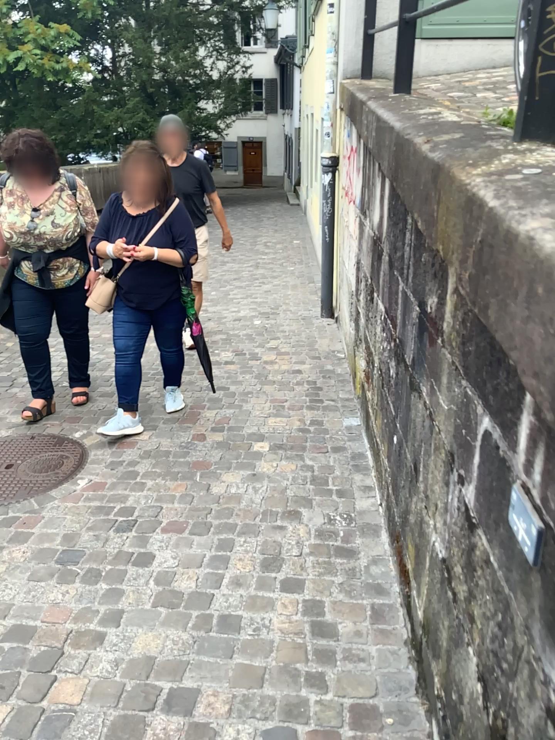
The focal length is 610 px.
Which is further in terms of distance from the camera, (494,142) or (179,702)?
(179,702)

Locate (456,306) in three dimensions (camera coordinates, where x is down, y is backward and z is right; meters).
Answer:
(-0.12, -1.29, 0.38)

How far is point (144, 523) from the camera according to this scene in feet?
8.11

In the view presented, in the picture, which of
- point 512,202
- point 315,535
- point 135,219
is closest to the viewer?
point 512,202

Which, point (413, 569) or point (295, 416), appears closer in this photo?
point (413, 569)

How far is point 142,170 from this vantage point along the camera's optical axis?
9.68ft

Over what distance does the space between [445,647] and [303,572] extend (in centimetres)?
77

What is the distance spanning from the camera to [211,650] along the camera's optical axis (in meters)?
1.82

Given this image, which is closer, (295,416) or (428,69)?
(295,416)

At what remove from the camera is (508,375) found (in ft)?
3.32

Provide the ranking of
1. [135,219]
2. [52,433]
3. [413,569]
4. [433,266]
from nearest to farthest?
1. [433,266]
2. [413,569]
3. [135,219]
4. [52,433]

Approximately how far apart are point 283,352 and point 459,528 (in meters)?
3.23

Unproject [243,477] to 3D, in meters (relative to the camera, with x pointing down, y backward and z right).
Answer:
(0.53, -2.81, -0.15)

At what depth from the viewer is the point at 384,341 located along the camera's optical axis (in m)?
2.59

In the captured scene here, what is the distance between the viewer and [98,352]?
434cm

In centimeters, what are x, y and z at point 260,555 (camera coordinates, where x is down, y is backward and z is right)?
(71, -225, -6)

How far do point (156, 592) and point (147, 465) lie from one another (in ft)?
3.09

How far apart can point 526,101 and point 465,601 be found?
101 cm

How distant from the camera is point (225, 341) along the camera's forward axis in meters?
4.73

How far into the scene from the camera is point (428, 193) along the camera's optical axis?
4.26ft

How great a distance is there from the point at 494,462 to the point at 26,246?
285 cm

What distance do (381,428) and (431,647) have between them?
1.21 metres

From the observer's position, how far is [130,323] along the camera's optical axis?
126 inches
